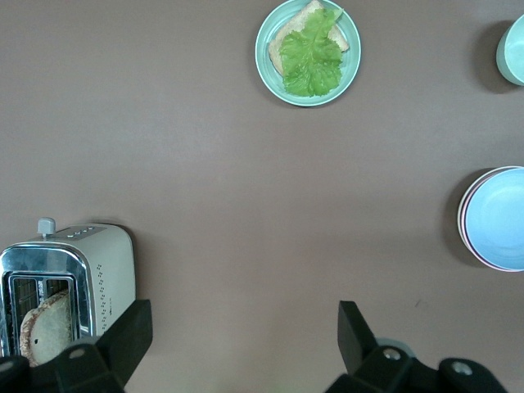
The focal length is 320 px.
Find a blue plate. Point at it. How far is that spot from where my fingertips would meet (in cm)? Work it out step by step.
Where the fingertips would meet: pixel (244, 320), depth ≈ 16.4 cm
Blue plate: pixel (494, 227), depth ≈ 63.0 cm
Forward = object depth − fingertip depth = 63.0 − 16.4 = 46.6 cm
Right of the fingertips ≈ 47.0 cm
Down from the fingertips ≈ -0.8 cm
Distance = √(forward² + right² + down²) = √(46.6² + 47.0² + (-0.8)²) = 66.2 cm
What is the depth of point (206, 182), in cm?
64.8
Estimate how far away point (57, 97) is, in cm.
63.1
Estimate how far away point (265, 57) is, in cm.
60.6
